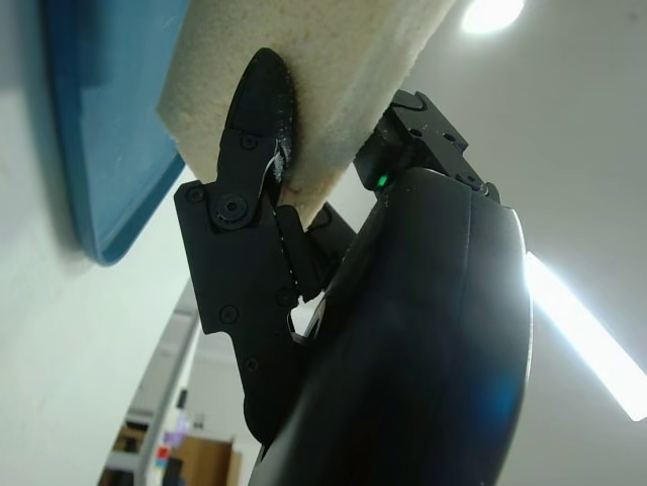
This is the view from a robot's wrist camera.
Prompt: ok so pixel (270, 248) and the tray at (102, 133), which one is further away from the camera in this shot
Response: tray at (102, 133)

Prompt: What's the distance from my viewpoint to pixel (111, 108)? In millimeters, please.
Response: 155

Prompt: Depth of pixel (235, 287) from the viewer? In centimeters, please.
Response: 7.6

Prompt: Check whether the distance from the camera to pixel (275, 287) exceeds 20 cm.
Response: no

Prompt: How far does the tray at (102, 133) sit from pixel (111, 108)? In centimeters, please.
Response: 1.4

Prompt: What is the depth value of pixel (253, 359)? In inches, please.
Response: 2.9

